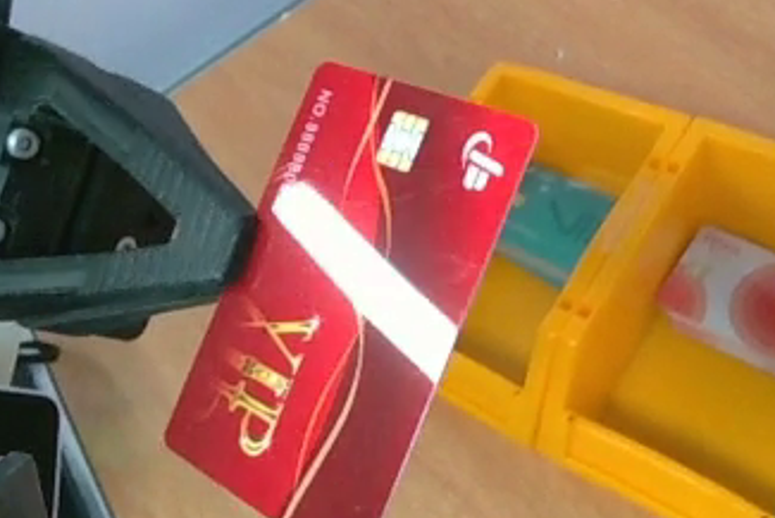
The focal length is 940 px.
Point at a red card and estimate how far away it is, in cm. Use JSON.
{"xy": [392, 192], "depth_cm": 17.7}
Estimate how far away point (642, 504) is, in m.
0.416
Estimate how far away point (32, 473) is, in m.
0.094
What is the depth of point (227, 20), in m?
0.817
